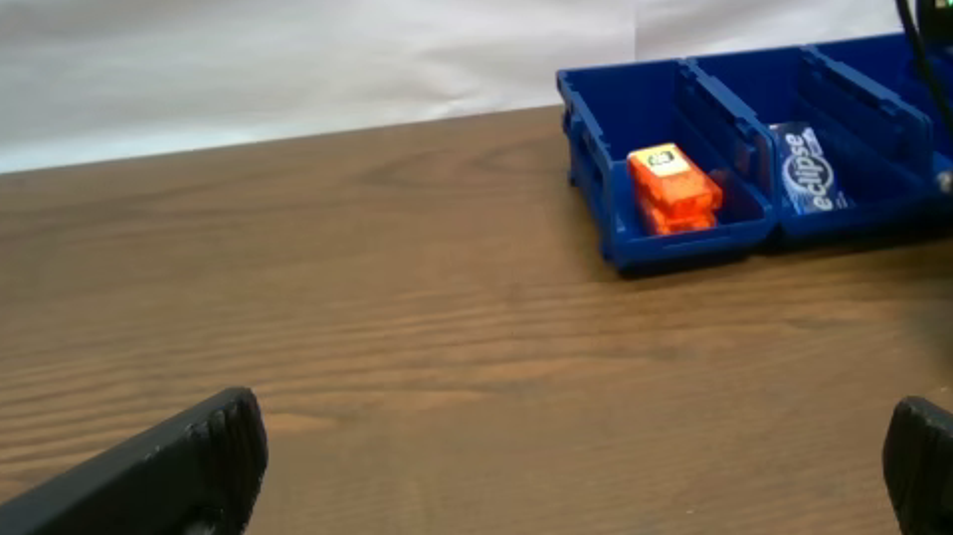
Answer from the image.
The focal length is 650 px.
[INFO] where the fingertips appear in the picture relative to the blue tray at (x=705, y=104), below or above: below
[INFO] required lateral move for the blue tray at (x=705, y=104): right
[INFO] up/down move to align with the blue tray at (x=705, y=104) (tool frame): 0.068 m down
